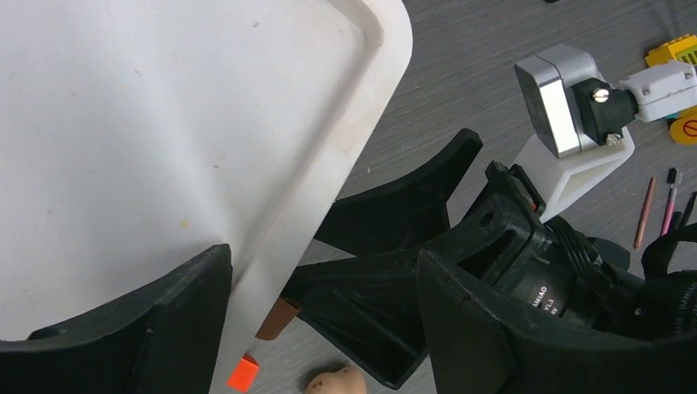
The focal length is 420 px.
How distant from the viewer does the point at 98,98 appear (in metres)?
0.138

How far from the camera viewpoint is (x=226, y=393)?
37.1cm

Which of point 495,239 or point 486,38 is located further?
point 486,38

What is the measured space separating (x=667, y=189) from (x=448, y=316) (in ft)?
2.136

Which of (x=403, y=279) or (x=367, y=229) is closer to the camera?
(x=403, y=279)

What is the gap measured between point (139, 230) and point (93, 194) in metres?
0.019

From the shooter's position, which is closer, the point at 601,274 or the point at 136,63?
the point at 136,63

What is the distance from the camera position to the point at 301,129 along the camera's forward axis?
162mm

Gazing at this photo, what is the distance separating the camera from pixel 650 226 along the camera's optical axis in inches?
23.12

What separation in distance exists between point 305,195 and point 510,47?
1.503 feet

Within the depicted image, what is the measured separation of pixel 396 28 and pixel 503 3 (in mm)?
425

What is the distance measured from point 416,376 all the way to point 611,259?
286 millimetres

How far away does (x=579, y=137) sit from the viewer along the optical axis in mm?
178

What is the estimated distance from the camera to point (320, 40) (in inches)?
6.53

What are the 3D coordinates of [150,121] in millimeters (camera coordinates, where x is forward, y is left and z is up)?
(144, 69, 26)

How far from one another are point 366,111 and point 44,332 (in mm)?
126

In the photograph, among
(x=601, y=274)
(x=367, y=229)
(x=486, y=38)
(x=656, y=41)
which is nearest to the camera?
(x=601, y=274)

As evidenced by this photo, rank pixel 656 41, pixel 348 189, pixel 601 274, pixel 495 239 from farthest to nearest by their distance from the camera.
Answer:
pixel 656 41, pixel 348 189, pixel 601 274, pixel 495 239

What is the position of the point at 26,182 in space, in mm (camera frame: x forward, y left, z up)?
(130, 104, 5)

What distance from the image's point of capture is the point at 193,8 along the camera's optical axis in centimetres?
14.9

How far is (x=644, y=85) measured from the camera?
15.8cm

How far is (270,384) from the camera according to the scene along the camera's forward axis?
386 mm

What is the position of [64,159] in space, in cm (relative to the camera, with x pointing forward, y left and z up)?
(13.4, 9.4, 1.2)
